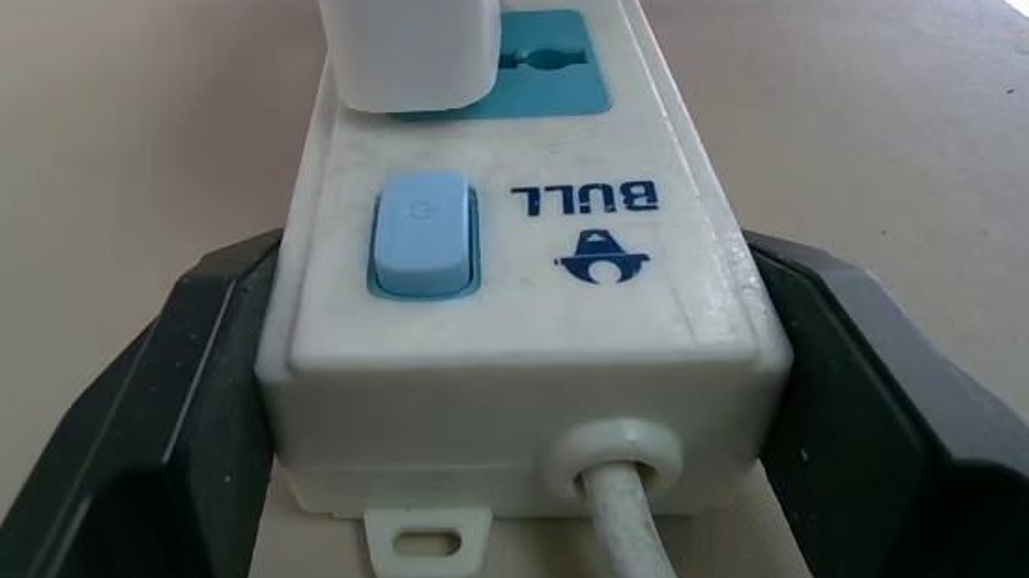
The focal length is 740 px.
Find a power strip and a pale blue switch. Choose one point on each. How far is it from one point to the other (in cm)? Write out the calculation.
Power strip: pixel (614, 333), depth ≈ 7.9 cm
Pale blue switch: pixel (423, 240), depth ≈ 8.8 cm
Difference across the image ≈ 2.3 cm
Depth difference = 8.8 - 7.9 = 0.9 cm
Distance = √(difference across the image² + depth difference²) = √(2.3² + 0.9²) = 2.5 cm
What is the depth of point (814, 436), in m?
0.074
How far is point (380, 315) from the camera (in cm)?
8.3
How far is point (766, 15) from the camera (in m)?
0.204
